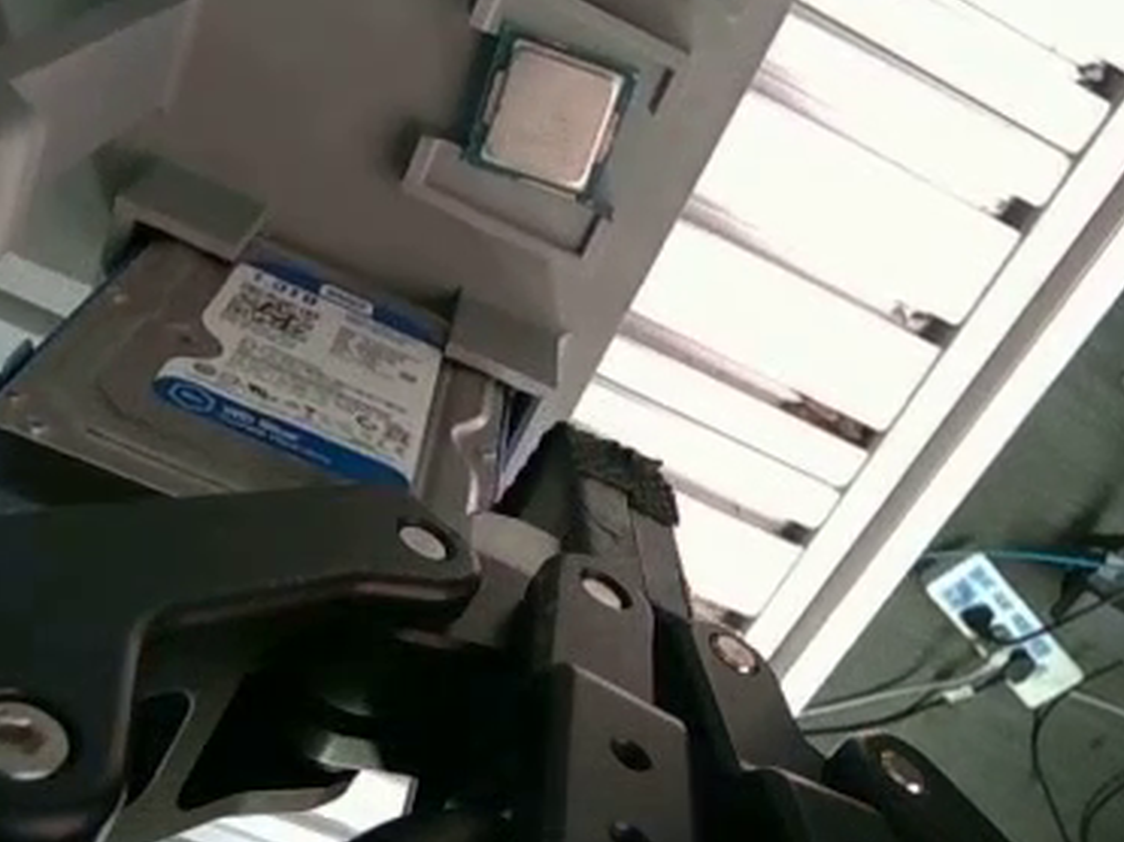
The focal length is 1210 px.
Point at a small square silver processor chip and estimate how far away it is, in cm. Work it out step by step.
Position in the image: (555, 104)
Edges: (531, 176), (571, 56)
Size in the image = √((571 − 531)² + (176 − 56)²) = 126 px
Real size ≈ 3.2 cm
Depth = focal length × real size ÷ size in the image = 1210 × 3.2 ÷ 126 = 30.7 cm
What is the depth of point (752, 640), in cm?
42.7
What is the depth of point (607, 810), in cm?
8.5
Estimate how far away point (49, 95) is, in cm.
23.7
